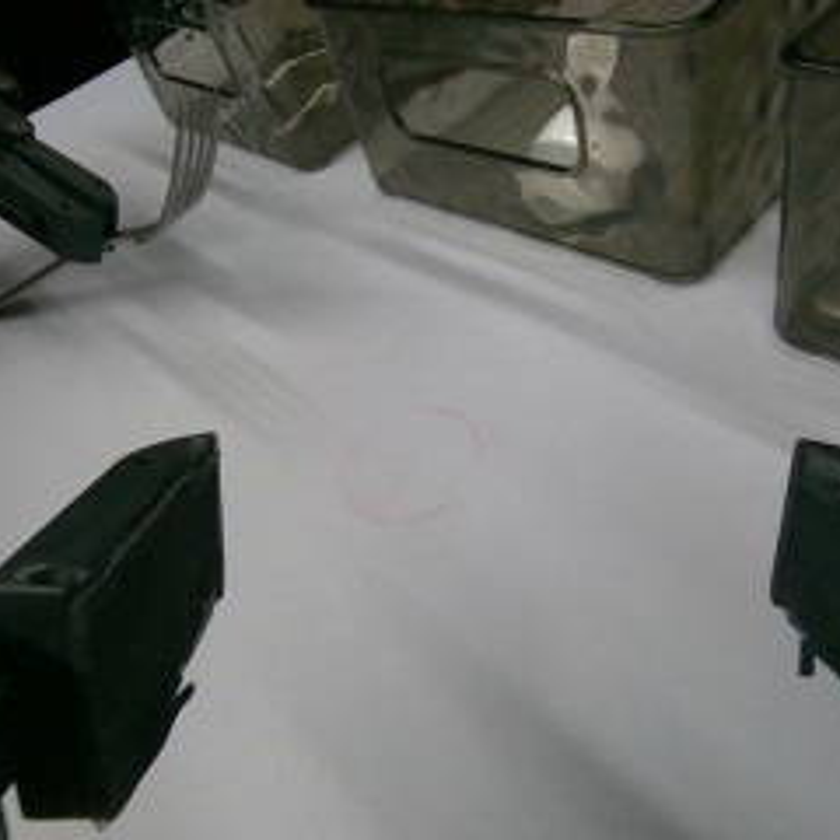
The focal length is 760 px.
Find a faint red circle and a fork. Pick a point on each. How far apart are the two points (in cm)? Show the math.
Faint red circle: at (418, 463), depth ≈ 20.8 cm
Fork: at (180, 166), depth ≈ 37.9 cm
Gap across the image ≈ 18.3 cm
Depth gap = 37.9 - 20.8 = 17.1 cm
Distance = √(gap across the image² + depth gap²) = √(18.3² + 17.1²) = 25.0 cm
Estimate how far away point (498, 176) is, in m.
0.25
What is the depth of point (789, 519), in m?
0.09
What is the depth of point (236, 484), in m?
0.22
